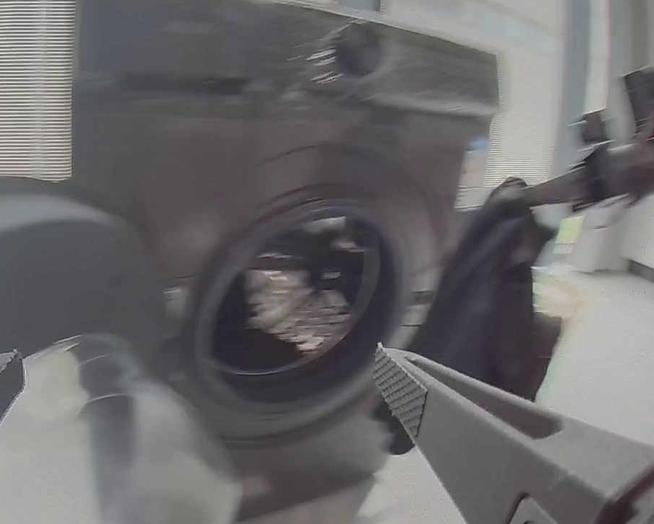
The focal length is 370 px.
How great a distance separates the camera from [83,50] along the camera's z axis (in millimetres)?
223

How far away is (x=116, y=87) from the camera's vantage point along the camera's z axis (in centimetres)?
25.3

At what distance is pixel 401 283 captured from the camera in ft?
1.894

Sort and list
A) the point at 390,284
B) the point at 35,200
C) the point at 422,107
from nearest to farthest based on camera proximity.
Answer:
the point at 35,200
the point at 422,107
the point at 390,284

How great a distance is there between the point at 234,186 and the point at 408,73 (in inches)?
9.73

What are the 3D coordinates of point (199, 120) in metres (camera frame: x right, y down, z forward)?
(-0.111, -0.126, 0.306)

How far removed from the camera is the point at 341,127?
1.306 ft

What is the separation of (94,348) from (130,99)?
0.678 feet

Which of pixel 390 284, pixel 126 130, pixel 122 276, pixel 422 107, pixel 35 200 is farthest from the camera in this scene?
pixel 390 284

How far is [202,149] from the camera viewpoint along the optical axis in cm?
32.1

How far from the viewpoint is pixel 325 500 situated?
0.730 meters

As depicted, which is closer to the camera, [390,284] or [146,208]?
[146,208]

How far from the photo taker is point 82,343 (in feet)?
0.621

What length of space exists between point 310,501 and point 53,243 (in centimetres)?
77.0

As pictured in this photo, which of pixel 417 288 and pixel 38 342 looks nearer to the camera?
pixel 38 342

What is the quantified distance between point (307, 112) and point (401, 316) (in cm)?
36.5

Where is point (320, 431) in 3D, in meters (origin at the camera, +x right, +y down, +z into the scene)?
(0.002, 0.288, 0.652)

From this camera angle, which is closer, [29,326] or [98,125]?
[29,326]

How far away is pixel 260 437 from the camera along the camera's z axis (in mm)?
571

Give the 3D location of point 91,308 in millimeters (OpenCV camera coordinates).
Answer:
(-130, 32, 188)

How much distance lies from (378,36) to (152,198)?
11.99 inches

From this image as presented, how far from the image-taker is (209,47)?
281mm

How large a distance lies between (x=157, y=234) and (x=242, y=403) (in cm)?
28.9
